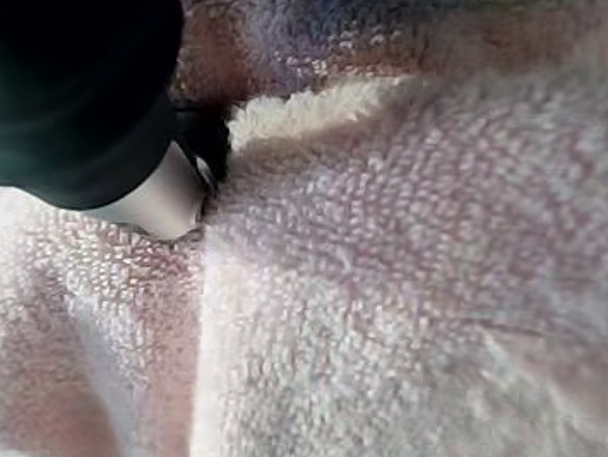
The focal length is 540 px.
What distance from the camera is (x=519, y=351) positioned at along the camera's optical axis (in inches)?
4.25

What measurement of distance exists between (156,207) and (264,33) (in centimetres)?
3.5

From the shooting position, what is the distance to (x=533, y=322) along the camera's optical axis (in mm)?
108

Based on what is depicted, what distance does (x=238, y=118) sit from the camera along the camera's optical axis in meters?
0.09

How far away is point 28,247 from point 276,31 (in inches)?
2.33

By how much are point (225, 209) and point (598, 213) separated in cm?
7.1

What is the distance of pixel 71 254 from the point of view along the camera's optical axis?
0.09 m

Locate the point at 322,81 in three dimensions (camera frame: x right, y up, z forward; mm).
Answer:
(3, 25, 92)

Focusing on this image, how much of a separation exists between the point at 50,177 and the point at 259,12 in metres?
0.04

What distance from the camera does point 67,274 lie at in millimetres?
97

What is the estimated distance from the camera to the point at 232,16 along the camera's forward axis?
0.294 feet

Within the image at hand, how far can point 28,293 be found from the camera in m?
0.10

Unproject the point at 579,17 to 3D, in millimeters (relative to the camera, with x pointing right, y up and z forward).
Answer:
(51, 39, 107)

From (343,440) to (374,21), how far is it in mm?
72

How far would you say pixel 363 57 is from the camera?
0.09 m

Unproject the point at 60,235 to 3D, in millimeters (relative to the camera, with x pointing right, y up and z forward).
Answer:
(-44, -1, 93)

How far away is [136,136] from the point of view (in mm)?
76
